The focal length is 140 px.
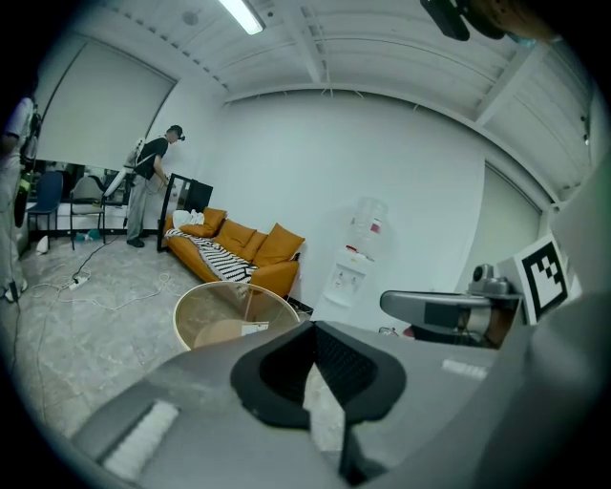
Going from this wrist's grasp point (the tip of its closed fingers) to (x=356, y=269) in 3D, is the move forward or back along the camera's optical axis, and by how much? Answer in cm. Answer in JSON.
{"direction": "forward", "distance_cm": 91.3}

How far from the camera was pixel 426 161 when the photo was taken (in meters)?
1.034

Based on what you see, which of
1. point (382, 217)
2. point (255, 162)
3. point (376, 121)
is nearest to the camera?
point (382, 217)

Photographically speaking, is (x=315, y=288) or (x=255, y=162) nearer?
(x=315, y=288)

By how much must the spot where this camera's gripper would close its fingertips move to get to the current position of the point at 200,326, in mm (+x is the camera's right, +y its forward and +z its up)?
(-593, 503, -383)

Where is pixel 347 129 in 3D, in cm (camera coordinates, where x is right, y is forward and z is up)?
(41.5, 125.7, 124.0)

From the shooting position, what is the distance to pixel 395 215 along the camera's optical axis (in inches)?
45.83

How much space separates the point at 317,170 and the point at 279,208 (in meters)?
0.567

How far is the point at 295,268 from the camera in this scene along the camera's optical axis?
55.51 inches

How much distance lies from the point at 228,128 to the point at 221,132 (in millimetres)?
182

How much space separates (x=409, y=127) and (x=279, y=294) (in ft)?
7.010

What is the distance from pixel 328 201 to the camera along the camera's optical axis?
1.348 metres

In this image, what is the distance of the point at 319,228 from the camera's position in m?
1.387

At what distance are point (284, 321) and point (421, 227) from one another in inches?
52.81

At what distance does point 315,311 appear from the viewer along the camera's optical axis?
112.3cm

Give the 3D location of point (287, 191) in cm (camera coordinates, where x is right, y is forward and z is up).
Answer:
(-21.5, 147.5, 58.3)

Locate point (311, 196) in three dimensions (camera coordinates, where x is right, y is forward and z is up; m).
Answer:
(0.038, 1.397, 0.498)

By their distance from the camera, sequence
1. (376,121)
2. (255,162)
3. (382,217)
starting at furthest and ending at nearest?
1. (255,162)
2. (376,121)
3. (382,217)

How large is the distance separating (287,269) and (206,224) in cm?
126.4

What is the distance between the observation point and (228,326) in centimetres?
74.6

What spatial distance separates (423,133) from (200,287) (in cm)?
225.6

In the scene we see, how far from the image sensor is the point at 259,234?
57.41 inches

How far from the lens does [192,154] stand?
5.745 ft

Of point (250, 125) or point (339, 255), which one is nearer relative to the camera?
point (339, 255)

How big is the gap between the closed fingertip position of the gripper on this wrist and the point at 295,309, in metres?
1.487

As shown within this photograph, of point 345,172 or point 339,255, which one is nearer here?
point 339,255

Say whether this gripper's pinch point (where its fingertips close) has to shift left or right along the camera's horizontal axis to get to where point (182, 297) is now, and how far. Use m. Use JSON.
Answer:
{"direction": "left", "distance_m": 0.577}
